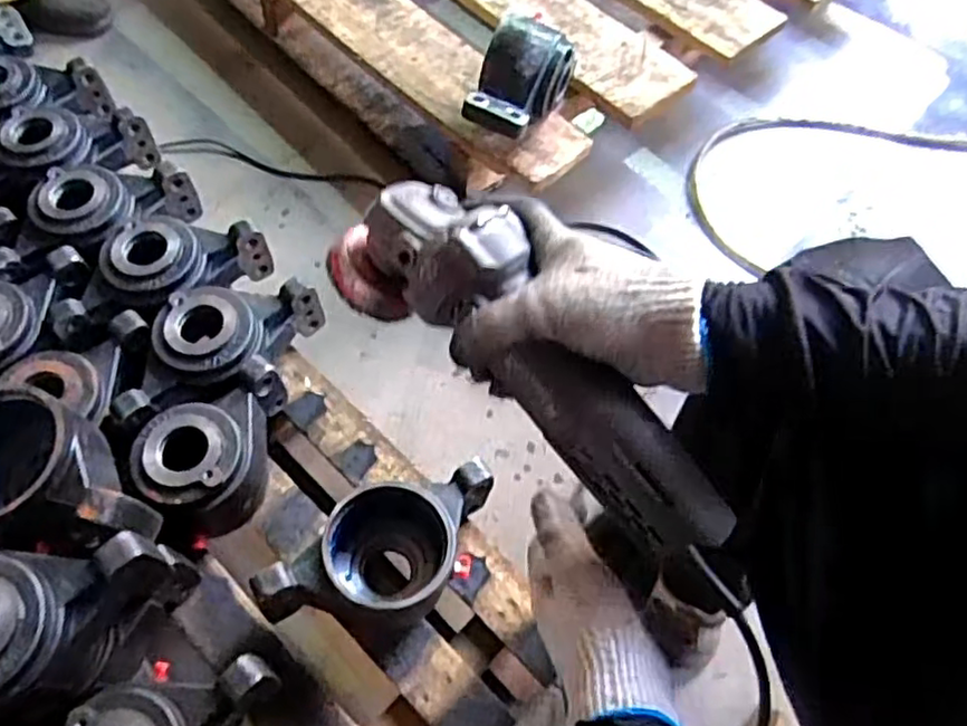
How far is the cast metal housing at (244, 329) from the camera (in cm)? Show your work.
Endpoints: (154, 357), (317, 293)
Actual size ≈ 18.5 cm
Size in pixels = √((317 − 154)² + (357 − 293)²) = 175 px
Focal length ≈ 720 px
Depth = focal length × actual size / size in pixels = 720 × 18.5 / 175 = 76.1 cm
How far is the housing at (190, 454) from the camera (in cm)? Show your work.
Endpoints: (217, 399), (216, 537)
Actual size ≈ 13.6 cm
Size in pixels = √((217 − 216)² + (537 − 399)²) = 138 px
Depth = focal length × actual size / size in pixels = 720 × 13.6 / 138 = 71.0 cm
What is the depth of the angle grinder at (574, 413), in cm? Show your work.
Endpoints: (379, 193), (746, 606)
Actual size ≈ 32.0 cm
Size in pixels = √((746 − 379)² + (606 − 193)²) = 553 px
Depth = focal length × actual size / size in pixels = 720 × 32.0 / 553 = 41.7 cm
